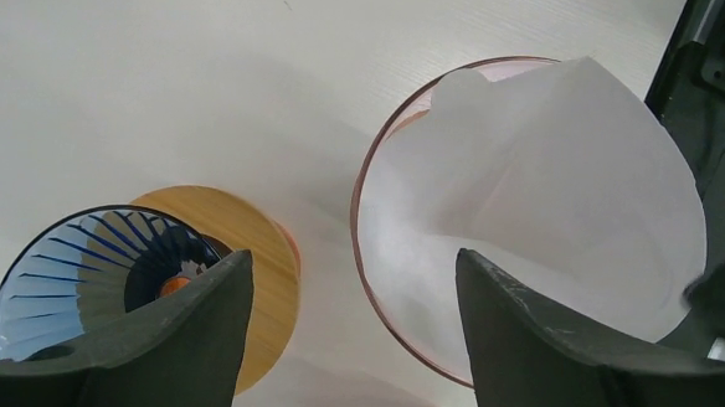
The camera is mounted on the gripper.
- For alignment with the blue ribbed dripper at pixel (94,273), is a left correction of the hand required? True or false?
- True.
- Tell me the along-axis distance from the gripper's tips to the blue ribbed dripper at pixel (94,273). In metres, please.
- 0.035 metres.
